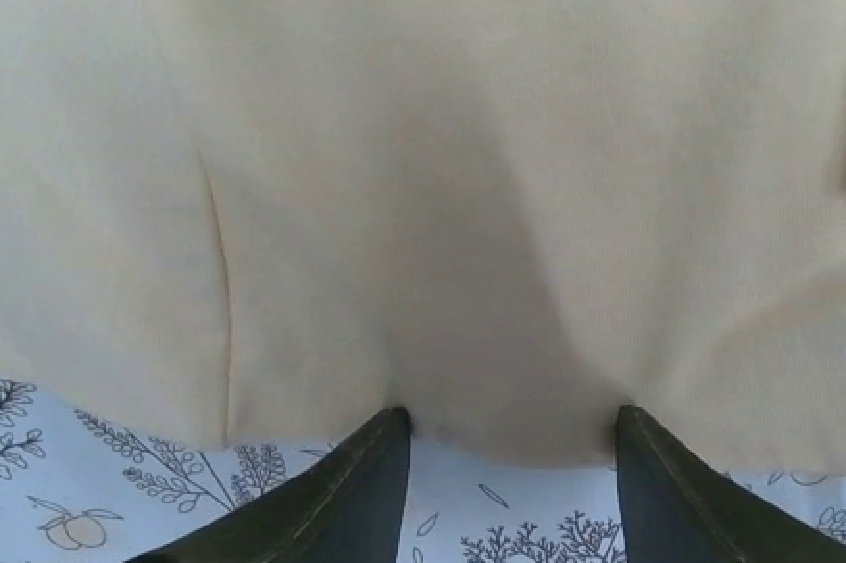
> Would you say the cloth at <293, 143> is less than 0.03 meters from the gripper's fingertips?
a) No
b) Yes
a
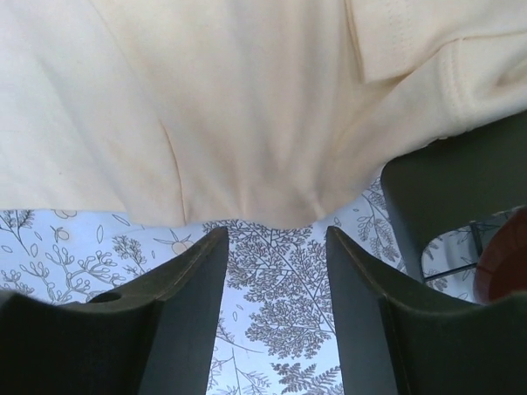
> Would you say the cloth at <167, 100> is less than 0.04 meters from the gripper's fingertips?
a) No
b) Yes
a
